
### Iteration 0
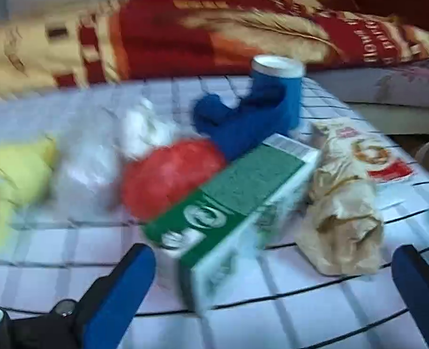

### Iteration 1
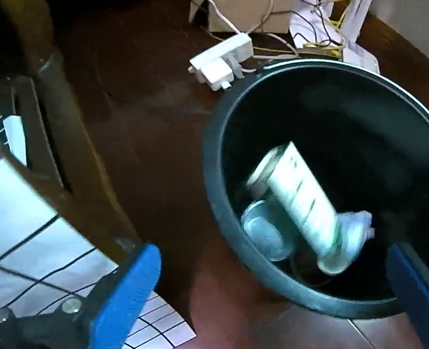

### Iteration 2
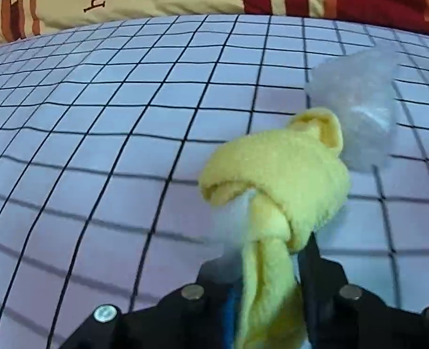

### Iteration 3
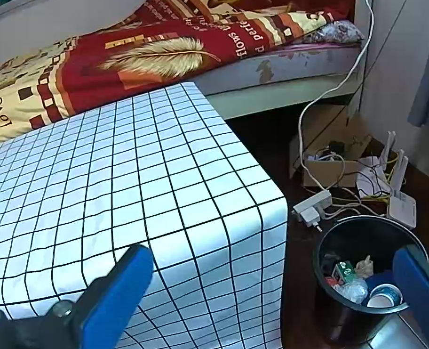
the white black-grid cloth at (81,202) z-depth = 0.411 m.
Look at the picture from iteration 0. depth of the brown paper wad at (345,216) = 0.164 m.
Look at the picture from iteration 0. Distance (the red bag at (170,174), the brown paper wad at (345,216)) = 0.118 m.
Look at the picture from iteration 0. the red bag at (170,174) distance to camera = 0.197 m.
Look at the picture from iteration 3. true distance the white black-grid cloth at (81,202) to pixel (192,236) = 0.199 m.
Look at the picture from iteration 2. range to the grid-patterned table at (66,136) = 0.232 m.
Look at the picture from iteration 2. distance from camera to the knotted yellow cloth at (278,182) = 0.100 m.
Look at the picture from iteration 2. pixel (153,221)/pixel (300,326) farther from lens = Pixel (153,221).
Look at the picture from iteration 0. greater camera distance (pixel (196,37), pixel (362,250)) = Pixel (196,37).
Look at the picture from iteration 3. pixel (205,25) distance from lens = 1.088 m.
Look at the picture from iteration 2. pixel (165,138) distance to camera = 0.216 m.
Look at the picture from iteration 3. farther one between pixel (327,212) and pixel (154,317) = Pixel (327,212).
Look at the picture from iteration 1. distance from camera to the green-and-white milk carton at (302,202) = 0.279 m.
